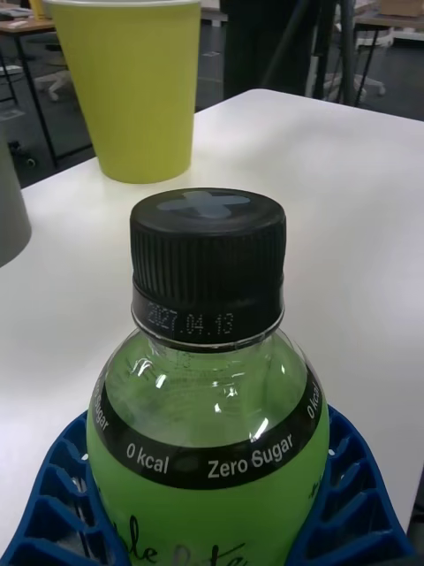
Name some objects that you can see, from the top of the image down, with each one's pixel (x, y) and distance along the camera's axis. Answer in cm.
yellow-green cup: [132, 65], 42.5 cm
office chair: [51, 82], 316.9 cm

